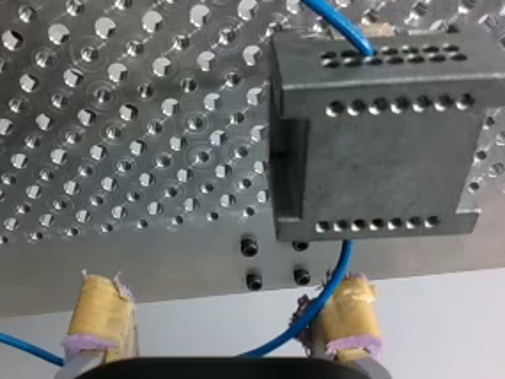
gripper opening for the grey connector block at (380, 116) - 5 cm
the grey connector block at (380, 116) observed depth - 10 cm
